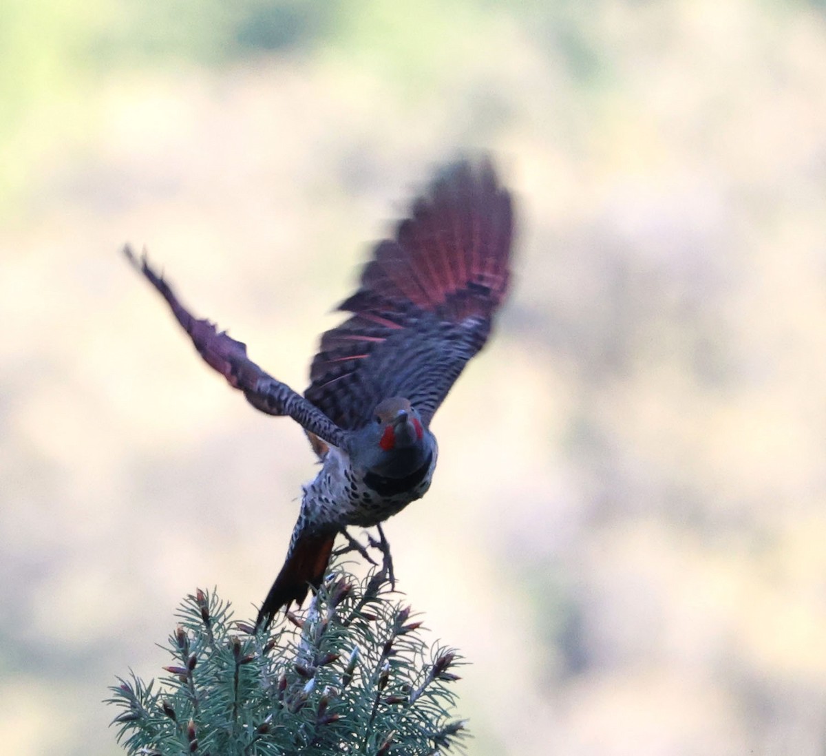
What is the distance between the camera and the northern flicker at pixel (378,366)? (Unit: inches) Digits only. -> 41.8
